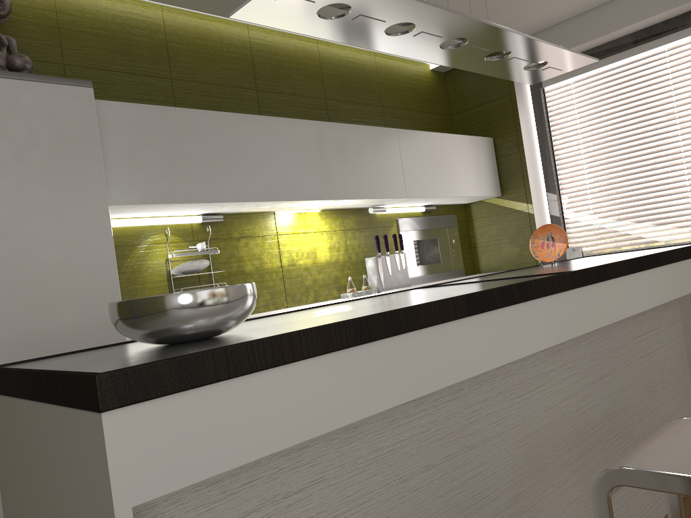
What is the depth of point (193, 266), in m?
2.842
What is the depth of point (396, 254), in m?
3.780
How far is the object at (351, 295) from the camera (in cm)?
352.7
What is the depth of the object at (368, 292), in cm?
363.1
